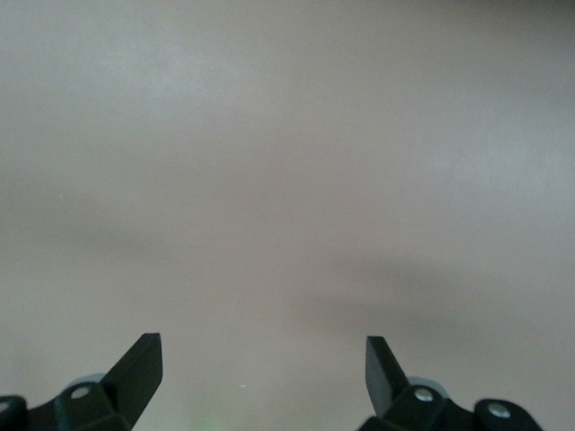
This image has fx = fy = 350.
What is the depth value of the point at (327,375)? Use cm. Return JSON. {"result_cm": 59.2}
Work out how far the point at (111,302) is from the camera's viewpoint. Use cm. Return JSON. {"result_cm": 57.9}
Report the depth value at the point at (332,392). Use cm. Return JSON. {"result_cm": 59.7}
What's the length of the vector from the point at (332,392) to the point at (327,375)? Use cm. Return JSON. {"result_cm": 3.4}
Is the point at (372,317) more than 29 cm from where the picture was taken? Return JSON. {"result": true}
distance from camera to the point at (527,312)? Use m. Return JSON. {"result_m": 0.566}
